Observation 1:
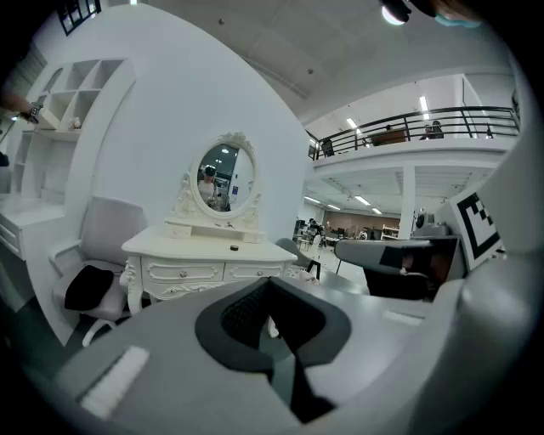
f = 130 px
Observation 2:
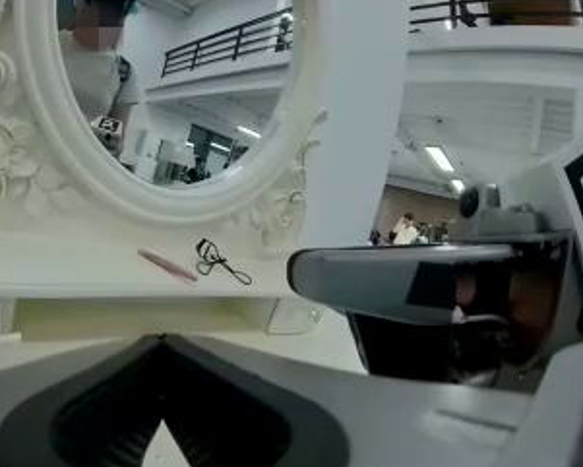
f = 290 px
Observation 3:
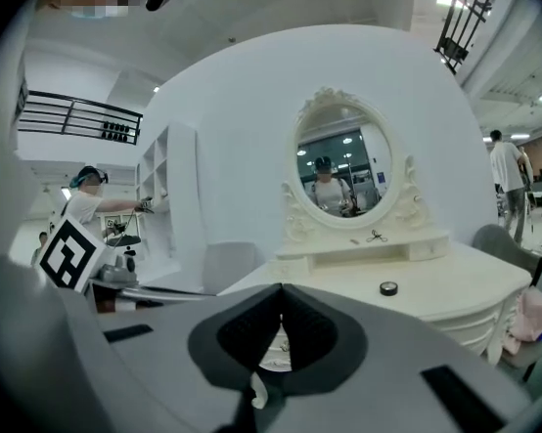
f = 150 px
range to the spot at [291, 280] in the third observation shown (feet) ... 2
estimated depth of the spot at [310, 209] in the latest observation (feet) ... 2
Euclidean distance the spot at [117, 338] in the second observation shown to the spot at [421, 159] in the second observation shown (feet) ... 17
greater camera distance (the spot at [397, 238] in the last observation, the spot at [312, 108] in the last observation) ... spot at [312, 108] in the last observation
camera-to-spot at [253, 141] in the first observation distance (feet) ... 3
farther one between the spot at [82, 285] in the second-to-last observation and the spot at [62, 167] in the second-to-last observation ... spot at [62, 167] in the second-to-last observation
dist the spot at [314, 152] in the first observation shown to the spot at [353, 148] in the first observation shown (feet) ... 4
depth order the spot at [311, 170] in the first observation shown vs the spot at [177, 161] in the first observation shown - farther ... spot at [311, 170] in the first observation shown
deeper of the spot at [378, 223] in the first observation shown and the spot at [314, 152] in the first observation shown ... spot at [378, 223] in the first observation shown
